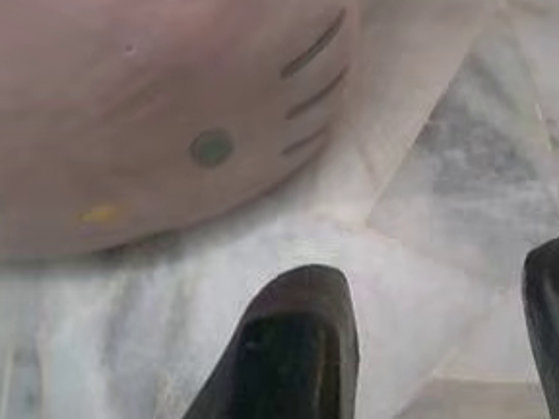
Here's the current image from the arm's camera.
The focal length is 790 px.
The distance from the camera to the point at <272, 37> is 522 millimeters.
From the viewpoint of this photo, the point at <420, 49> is 698 millimeters away.
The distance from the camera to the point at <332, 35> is 569 millimeters.
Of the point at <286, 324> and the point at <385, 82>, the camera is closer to the point at <286, 324>.
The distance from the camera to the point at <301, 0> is 524 millimeters.
